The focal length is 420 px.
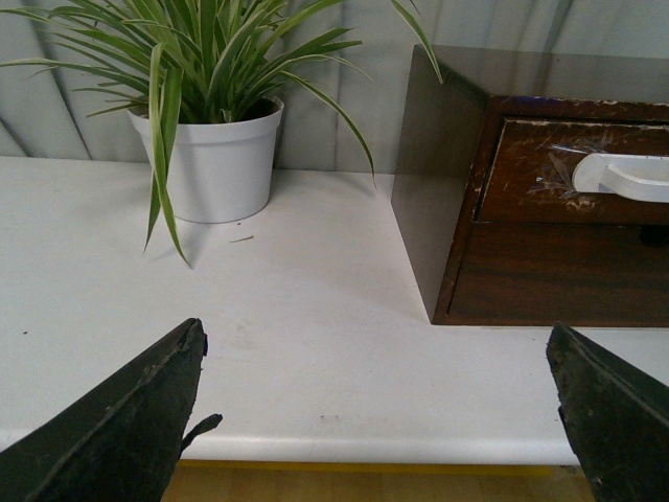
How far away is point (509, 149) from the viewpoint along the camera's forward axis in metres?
0.285

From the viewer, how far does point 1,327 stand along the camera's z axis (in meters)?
0.351

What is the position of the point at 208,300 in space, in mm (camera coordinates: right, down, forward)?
(-119, 42, 395)

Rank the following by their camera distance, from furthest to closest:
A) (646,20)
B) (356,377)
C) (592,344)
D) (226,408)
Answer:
(646,20) > (356,377) > (226,408) > (592,344)

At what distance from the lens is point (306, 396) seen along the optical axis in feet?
1.017

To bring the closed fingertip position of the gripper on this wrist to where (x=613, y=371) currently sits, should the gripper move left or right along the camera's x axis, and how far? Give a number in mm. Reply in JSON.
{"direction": "right", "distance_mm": 45}

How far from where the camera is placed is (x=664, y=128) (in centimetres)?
28.3

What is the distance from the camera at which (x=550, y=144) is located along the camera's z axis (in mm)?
284

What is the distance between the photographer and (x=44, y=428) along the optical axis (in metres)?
0.065

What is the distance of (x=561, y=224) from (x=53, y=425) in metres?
0.340

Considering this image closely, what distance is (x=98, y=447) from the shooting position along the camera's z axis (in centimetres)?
6.3

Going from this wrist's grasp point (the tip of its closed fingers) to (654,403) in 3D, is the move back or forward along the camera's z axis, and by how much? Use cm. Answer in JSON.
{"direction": "back", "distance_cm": 3.0}

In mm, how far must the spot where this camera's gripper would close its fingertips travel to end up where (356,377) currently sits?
239

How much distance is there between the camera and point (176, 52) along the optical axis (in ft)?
1.363

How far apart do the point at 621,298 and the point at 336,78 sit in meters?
0.426

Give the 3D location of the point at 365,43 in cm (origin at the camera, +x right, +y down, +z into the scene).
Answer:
(4.1, -28.2, 54.9)

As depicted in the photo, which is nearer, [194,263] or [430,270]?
[430,270]

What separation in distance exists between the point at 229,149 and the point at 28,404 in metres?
0.294

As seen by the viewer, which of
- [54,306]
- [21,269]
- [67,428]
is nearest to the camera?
[67,428]

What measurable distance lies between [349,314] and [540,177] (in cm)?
19.7

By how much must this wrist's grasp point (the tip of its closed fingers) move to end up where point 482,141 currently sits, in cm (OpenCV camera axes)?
(9.2, -10.0, 18.2)

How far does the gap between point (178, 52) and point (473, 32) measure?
0.362m

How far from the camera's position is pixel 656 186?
0.269m

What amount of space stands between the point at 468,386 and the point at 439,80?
261mm

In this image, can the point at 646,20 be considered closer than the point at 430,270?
No

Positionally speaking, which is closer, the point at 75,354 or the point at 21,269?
the point at 75,354

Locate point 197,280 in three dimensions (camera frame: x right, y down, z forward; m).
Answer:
(-0.138, 0.024, 0.420)
